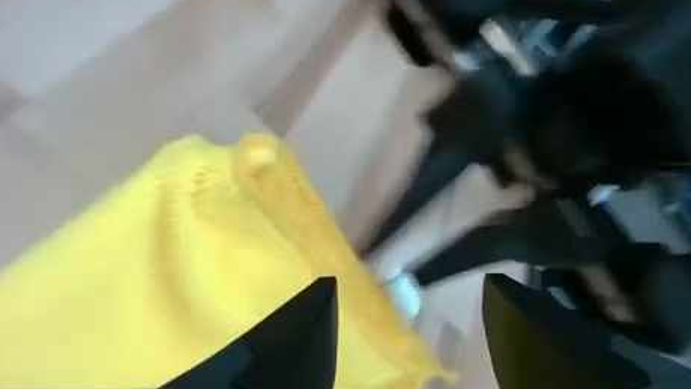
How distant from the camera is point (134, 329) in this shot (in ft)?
0.597

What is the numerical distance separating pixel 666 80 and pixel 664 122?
0.013 meters

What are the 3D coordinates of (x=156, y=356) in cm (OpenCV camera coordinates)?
(-7.1, 6.1, 18.3)

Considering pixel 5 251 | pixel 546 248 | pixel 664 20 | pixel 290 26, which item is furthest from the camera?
pixel 290 26

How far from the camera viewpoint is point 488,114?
180 millimetres

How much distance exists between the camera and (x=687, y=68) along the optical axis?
0.439ft

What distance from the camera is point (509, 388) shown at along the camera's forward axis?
0.287 feet

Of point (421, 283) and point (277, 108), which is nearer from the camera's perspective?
point (421, 283)

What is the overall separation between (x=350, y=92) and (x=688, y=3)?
22.2 cm

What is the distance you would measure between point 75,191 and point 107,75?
0.058 metres

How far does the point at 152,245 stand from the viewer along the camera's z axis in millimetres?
199

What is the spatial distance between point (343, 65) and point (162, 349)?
8.96 inches

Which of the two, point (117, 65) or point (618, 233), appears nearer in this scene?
point (618, 233)

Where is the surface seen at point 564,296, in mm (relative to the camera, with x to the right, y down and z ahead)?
(107, 50, 232)

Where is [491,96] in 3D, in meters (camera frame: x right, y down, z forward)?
(0.054, -0.036, 0.179)

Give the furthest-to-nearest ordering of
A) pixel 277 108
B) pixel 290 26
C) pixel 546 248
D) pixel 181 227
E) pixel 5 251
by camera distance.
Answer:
pixel 290 26
pixel 277 108
pixel 181 227
pixel 546 248
pixel 5 251

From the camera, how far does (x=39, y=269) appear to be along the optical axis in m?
0.169

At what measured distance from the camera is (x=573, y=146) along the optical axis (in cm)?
18.3

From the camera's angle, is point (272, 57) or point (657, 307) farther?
point (272, 57)

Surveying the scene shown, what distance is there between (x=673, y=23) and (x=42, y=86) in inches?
8.65

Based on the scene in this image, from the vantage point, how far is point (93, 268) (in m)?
0.181

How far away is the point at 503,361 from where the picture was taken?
0.090m

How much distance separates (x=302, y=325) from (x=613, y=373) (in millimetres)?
45
